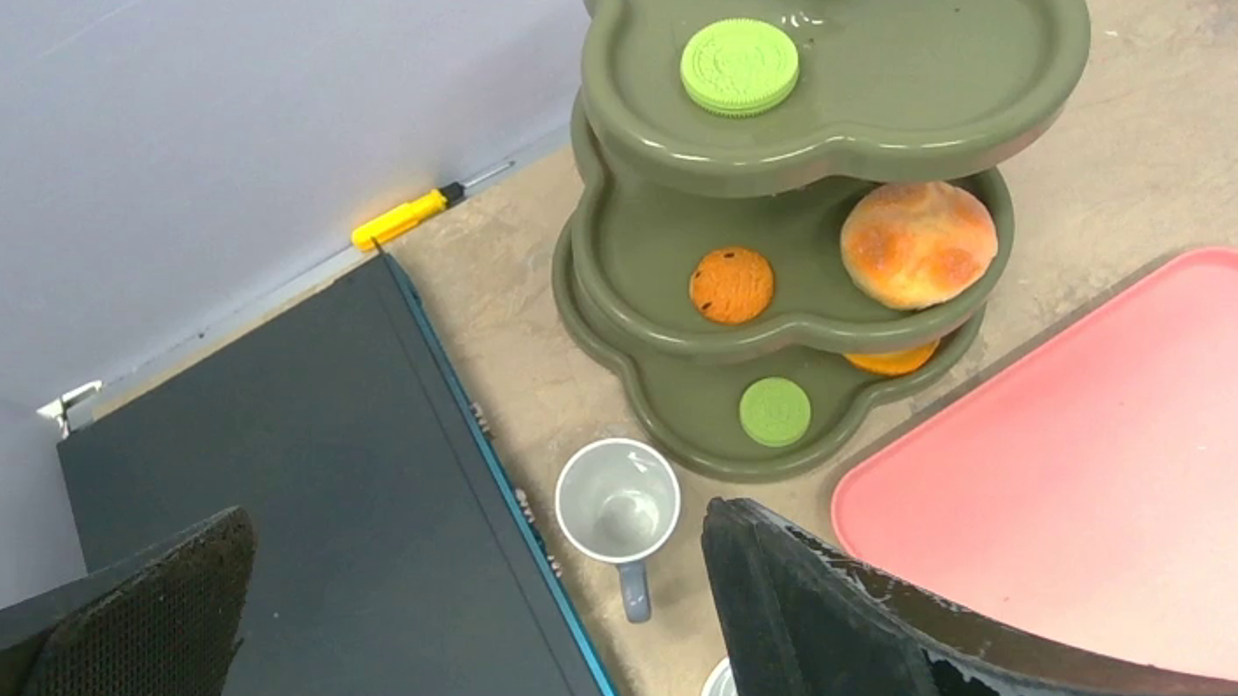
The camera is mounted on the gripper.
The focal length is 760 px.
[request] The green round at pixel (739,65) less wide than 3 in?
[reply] Yes
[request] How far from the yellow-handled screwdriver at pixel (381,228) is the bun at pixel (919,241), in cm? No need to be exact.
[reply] About 41 cm
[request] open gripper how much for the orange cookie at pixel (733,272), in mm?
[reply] About 40 mm
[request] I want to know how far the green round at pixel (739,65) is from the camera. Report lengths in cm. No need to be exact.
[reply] About 29 cm
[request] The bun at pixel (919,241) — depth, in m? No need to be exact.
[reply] About 0.34 m
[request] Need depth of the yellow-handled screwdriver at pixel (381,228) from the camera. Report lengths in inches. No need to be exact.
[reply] About 24 in
